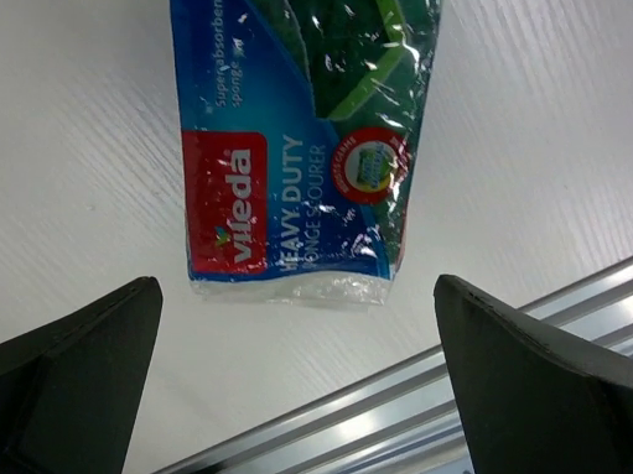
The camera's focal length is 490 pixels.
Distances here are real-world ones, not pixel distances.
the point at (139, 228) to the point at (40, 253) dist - 2.1 in
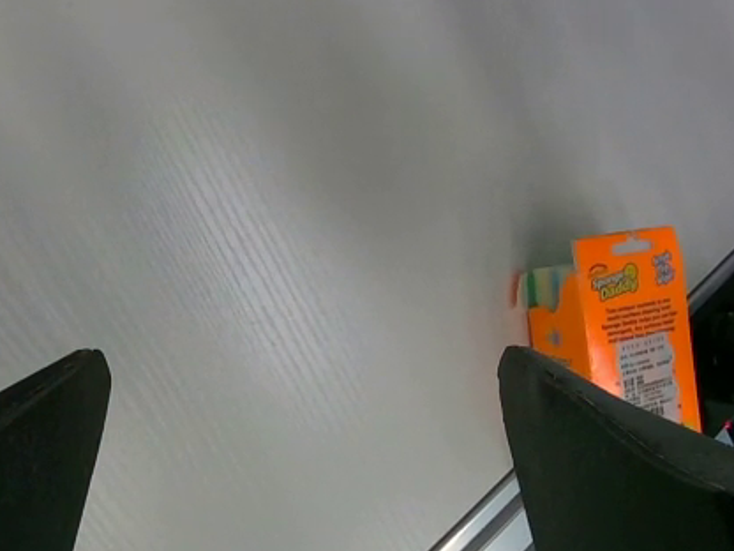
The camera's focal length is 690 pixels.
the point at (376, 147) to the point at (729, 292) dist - 11.0 in
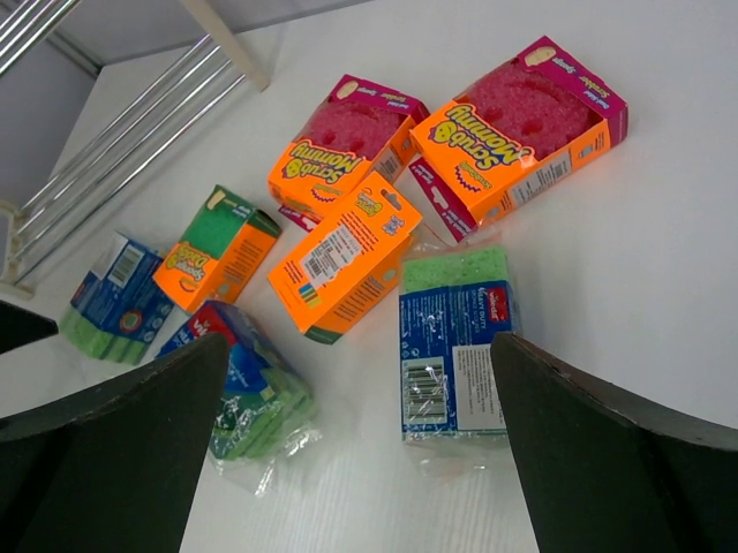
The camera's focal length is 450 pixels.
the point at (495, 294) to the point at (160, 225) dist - 17.5 in
